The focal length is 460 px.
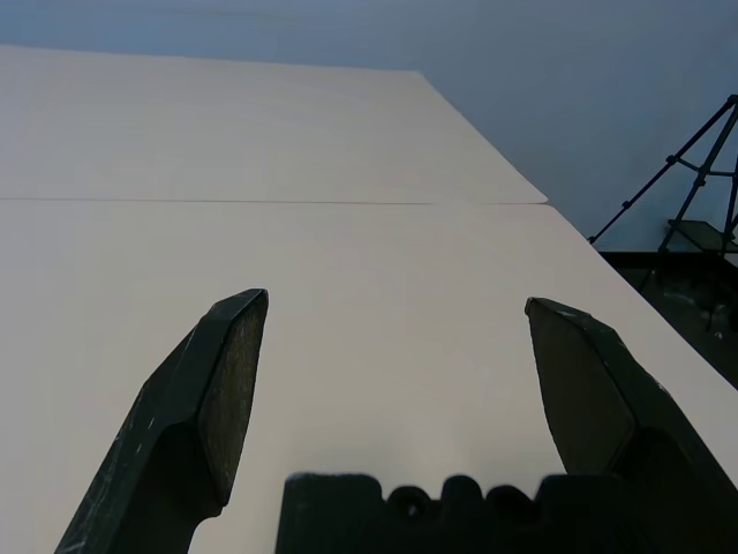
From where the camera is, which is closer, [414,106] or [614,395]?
[614,395]

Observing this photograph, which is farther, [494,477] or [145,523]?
[494,477]

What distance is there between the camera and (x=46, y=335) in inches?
10.01

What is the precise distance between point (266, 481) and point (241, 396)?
11.2 cm

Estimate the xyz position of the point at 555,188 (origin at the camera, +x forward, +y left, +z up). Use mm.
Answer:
(1428, -608, 277)

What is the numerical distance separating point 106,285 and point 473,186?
345 mm

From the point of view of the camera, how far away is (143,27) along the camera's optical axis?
0.878 meters

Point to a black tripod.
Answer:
(701, 174)

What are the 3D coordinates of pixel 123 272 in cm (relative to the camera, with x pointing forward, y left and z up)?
(30.6, 16.2, 0.2)

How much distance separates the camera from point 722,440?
0.776 feet

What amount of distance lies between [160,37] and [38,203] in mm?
680

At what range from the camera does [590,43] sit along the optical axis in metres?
1.166

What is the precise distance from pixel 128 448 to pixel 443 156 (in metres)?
0.504

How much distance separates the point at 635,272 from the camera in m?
1.781

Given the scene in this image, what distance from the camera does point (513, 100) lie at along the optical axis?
3.975 ft

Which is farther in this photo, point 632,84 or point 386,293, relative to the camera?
point 632,84

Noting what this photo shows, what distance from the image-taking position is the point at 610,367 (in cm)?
8.5

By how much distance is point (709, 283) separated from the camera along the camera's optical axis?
1727 mm
